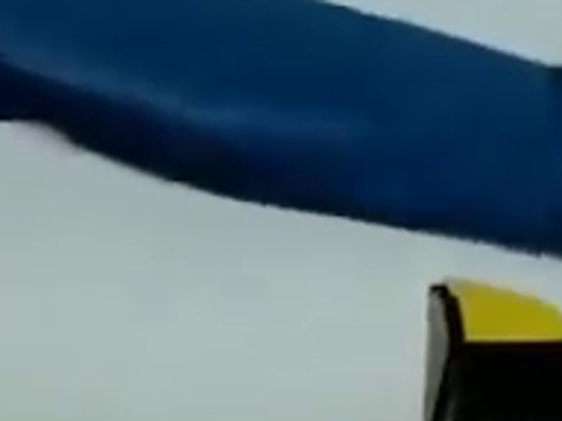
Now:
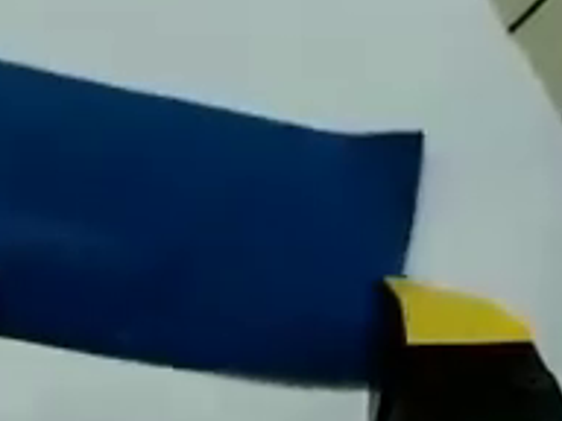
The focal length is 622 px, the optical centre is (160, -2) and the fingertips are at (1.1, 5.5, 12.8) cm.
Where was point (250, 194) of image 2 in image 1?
[470, 104]
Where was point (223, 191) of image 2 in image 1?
[448, 100]
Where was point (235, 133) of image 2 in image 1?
[450, 54]
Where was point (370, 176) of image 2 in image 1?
out of view
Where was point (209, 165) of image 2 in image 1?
[433, 77]
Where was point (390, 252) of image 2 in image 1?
out of view
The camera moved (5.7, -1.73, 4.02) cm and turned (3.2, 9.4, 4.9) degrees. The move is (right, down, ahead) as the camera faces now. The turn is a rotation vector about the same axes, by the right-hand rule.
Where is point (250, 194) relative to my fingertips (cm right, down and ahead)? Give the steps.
Match in image 1: (470, 104)
Lens distortion: too large to triangulate
Depth ≈ 18.4 cm
Right of the camera ≈ 2.8 cm
Down from the camera ≈ 6.0 cm
Offset = (right, down, depth) - fingertips = (2.8, 6.0, 18.4) - (1.1, 5.5, 12.8) = (1.7, 0.5, 5.6) cm
Would the fingertips close on that exact spot? no
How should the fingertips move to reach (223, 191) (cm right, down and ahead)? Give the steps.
Match in image 1: (448, 100)
Lens distortion: too large to triangulate
Depth ≈ 18.6 cm
Right of the camera ≈ 2.0 cm
Down from the camera ≈ 6.0 cm
Offset = (right, down, depth) - fingertips = (2.0, 6.0, 18.6) - (1.1, 5.5, 12.8) = (0.9, 0.5, 5.8) cm
Would the fingertips close on that exact spot? no
